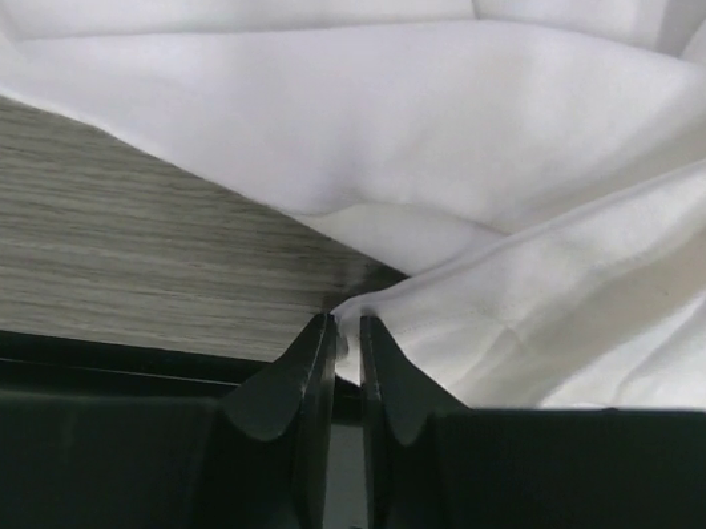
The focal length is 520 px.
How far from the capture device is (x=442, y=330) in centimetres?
14.1

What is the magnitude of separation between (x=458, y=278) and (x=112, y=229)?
0.09 m

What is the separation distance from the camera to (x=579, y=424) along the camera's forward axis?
3.4 centimetres

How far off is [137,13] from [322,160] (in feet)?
0.17

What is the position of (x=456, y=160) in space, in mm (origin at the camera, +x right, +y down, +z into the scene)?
(24, -24, 122)

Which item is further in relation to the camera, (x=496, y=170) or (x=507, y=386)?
(x=507, y=386)

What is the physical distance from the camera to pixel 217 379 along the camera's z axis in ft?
0.53

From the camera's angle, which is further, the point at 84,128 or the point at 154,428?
the point at 84,128

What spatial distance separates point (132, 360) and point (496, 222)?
11.3cm

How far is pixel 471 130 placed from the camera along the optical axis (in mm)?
119

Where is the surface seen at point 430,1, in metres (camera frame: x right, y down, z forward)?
(0.017, -0.057, 0.112)

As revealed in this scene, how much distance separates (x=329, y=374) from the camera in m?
0.12

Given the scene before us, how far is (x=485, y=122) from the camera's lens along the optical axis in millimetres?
118

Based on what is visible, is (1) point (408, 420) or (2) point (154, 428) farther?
(1) point (408, 420)

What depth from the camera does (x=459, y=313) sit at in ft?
0.45

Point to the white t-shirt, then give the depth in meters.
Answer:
(485, 149), 0.120 meters

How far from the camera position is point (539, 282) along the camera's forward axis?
13.0 cm

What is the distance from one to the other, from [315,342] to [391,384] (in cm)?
3.1
